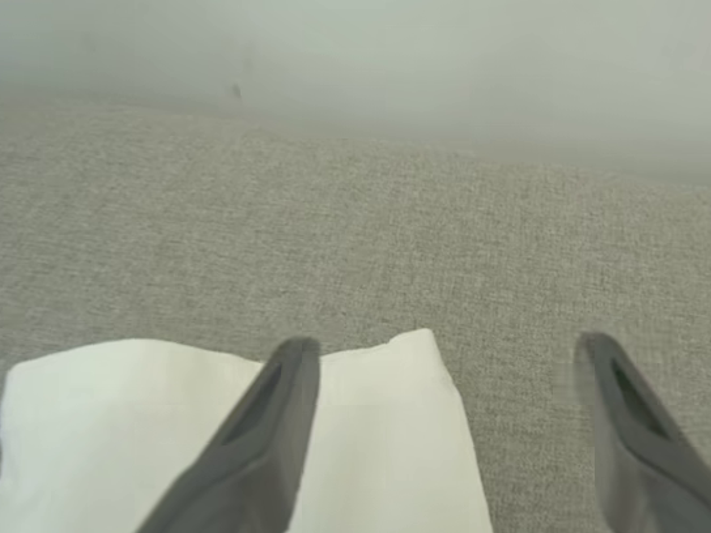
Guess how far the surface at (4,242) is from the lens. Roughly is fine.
213 mm
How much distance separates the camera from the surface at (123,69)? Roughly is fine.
441 mm
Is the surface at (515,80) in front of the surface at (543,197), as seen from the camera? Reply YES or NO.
NO
